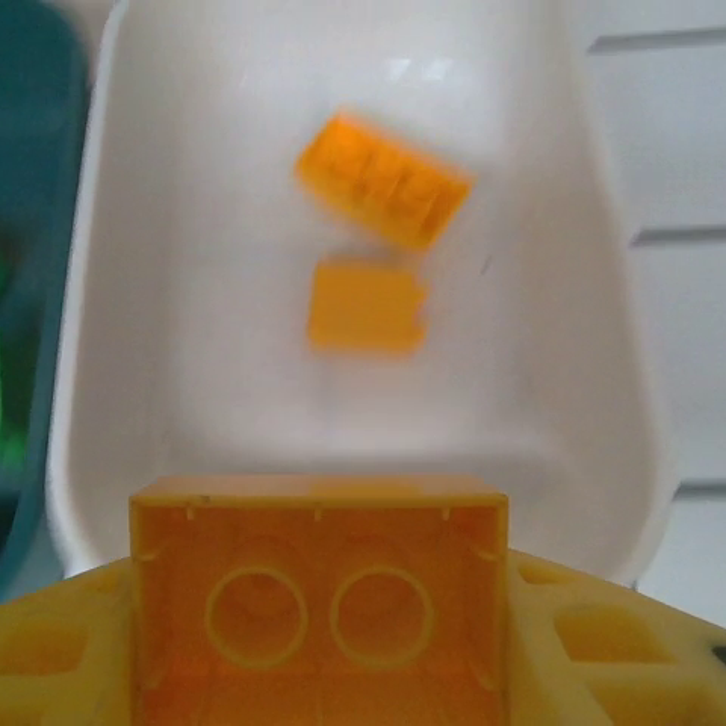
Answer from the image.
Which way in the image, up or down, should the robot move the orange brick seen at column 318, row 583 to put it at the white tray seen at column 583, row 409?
up
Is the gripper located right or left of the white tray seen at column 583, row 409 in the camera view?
left
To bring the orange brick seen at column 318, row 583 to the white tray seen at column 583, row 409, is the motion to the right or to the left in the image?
right
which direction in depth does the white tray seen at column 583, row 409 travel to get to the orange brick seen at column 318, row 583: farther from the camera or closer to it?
closer
